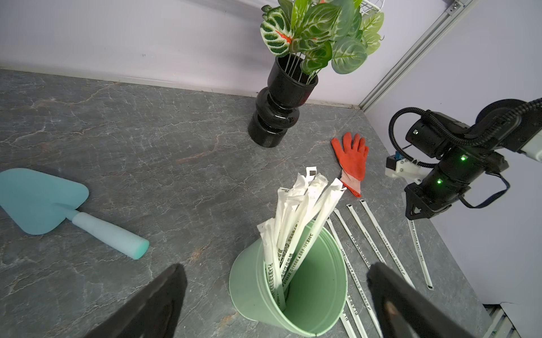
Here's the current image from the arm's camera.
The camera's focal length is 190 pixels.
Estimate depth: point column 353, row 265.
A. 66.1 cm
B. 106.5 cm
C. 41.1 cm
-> C.
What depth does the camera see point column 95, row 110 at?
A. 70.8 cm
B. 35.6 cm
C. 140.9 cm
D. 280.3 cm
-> B.
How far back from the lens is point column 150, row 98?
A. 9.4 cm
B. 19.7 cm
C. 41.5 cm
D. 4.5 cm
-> C.
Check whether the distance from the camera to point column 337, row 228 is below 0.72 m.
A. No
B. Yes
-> B.
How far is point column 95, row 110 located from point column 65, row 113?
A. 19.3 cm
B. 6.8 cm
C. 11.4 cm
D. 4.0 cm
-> D.
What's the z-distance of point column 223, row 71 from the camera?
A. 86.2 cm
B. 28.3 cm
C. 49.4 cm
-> C.
